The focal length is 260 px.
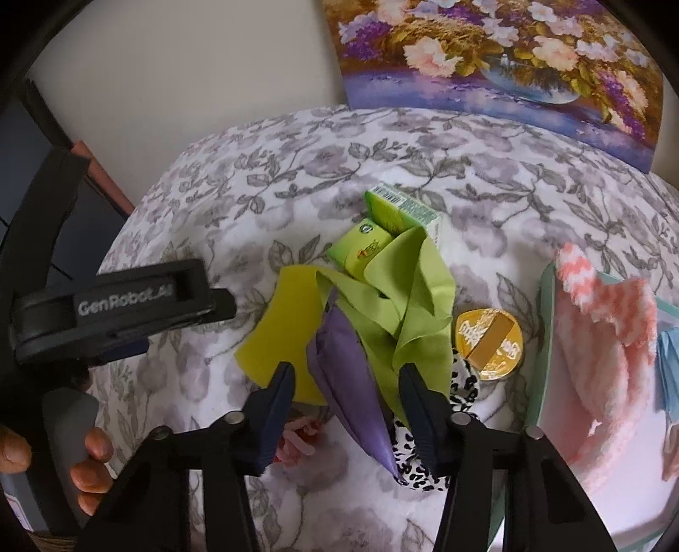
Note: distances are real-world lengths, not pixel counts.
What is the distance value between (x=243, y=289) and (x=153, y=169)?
96.7 centimetres

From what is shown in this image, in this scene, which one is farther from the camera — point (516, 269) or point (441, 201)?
point (441, 201)

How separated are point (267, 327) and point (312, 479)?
0.389 ft

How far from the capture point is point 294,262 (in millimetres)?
245

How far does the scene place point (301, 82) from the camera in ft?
1.289

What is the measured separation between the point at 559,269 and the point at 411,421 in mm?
151

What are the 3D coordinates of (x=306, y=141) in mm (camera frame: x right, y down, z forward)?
(-58, -247, 352)

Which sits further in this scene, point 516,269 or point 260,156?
point 260,156

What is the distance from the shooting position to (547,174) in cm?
21.7

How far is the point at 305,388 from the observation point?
0.158 meters

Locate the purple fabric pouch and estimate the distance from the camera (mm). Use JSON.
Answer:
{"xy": [348, 382], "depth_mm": 113}

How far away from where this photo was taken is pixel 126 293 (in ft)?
0.216

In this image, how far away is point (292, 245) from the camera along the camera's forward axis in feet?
0.839

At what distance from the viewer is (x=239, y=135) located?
45.3cm

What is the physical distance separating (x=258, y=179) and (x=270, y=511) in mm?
391

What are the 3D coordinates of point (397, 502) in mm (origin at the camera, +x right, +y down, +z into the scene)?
(36, 138, 136)

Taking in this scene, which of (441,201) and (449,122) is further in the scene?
(449,122)

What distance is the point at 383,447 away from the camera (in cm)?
11.1
